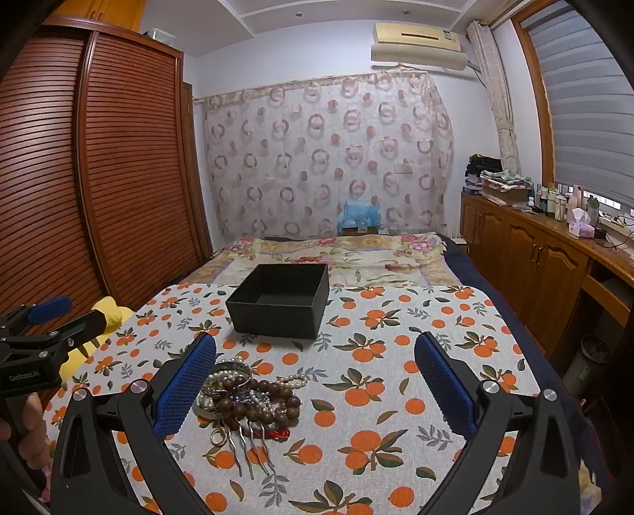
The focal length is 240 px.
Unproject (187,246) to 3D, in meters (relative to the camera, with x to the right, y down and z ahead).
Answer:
(-0.759, -0.122, 1.300)

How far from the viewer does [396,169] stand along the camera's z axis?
1.947 m

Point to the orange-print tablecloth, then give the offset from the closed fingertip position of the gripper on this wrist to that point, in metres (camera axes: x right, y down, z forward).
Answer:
(396,357), offset (0.099, 0.075, 0.149)

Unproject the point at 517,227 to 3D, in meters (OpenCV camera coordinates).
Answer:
(1.257, -0.245, 1.126)

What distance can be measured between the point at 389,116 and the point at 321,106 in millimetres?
603

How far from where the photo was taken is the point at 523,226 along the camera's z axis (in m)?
1.063

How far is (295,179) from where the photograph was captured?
2.108 m

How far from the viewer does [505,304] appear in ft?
2.433

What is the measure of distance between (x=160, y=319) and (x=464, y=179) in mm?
2426

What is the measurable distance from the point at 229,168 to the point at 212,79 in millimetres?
1038

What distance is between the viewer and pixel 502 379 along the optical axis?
0.669 ft

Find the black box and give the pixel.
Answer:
[279,301]

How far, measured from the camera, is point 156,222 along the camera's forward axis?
102.9cm

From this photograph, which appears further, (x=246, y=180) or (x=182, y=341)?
(x=246, y=180)

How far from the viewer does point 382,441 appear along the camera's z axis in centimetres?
17.9

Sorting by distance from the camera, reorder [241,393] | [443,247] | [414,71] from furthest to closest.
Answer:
[414,71], [443,247], [241,393]

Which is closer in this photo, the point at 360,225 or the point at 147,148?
the point at 147,148

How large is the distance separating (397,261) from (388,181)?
3.651ft

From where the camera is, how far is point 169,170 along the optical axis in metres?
1.090
